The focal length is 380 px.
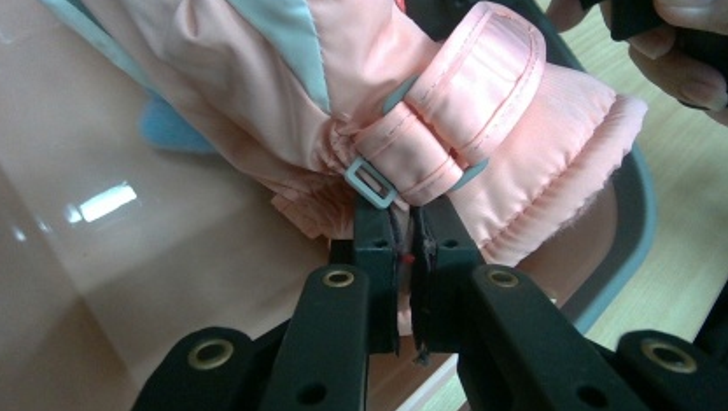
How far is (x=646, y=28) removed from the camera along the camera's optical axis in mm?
130

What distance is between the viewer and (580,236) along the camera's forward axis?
14.2cm

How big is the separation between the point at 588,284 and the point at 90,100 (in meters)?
0.207

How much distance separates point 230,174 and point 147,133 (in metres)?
0.038

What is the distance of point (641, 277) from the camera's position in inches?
9.85

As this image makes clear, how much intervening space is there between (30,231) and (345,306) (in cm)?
13.7

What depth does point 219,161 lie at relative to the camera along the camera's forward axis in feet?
0.562

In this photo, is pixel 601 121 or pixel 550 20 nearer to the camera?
pixel 601 121

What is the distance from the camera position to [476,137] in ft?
0.271

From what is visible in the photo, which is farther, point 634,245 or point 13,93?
point 13,93

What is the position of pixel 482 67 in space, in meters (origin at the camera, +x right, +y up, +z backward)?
(0.026, 0.030, -0.084)

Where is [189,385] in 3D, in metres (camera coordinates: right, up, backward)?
(-0.023, -0.024, -0.050)

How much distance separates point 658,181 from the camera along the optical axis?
28.7 centimetres

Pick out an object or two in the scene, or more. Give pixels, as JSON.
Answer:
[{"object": "ribbed cuff", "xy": [559, 163]}]

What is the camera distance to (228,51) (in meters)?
0.081

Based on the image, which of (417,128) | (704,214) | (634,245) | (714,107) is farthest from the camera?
(704,214)

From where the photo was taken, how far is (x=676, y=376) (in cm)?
5.1

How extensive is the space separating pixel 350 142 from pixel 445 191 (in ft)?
0.083
